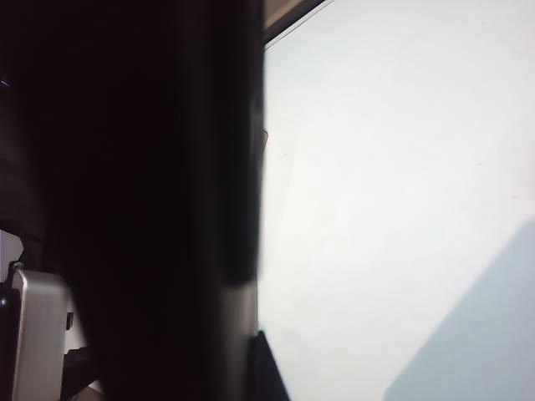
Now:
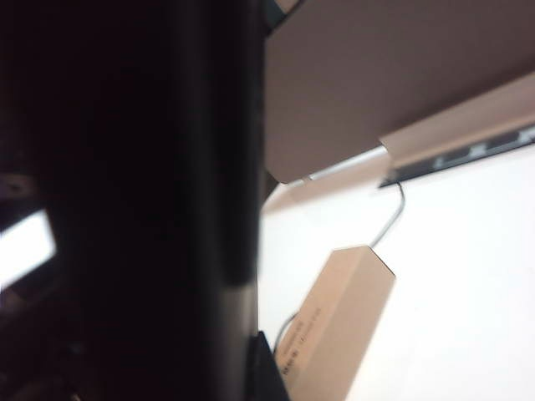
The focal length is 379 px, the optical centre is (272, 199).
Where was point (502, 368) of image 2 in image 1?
[362, 178]
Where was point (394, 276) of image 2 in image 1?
[269, 133]
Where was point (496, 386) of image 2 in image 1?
[358, 195]
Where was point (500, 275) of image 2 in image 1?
[357, 96]
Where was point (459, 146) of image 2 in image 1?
out of view
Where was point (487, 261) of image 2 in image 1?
[346, 87]
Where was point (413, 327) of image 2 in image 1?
[289, 173]
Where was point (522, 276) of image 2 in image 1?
[375, 89]
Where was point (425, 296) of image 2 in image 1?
[297, 141]
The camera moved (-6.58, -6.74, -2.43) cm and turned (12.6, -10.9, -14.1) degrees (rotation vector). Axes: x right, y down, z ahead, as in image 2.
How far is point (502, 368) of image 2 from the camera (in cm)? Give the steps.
In image 1: (362, 178)
Lens distortion: small
With the camera's turn undone = (362, 178) rotated by (-12.6, 10.9, 14.1) degrees = (437, 297)
Shift in y = 297 − 368 = -71 px
Pixels from centre = 297 − 199 = 98 px
Depth = (focal length × move down − pixels from centre × move ahead) / shift = (379 × (-6.74) − 98 × (-2.43)) / (-71) = (-2554.46 − (-238.14)) / (-71) = -2316.32 / (-71) = 32.6 cm
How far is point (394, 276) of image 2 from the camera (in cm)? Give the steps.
In image 1: (269, 133)
Lens distortion: small
With the camera's turn undone = (269, 133) rotated by (-12.6, 10.9, 14.1) degrees = (347, 226)
Shift in y = 226 − 276 = -50 px
Pixels from centre = 226 − 199 = 27 px
Depth = (focal length × move down − pixels from centre × move ahead) / shift = (379 × (-6.74) − 27 × (-2.43)) / (-50) = (-2554.46 − (-65.61)) / (-50) = -2488.85 / (-50) = 49.8 cm
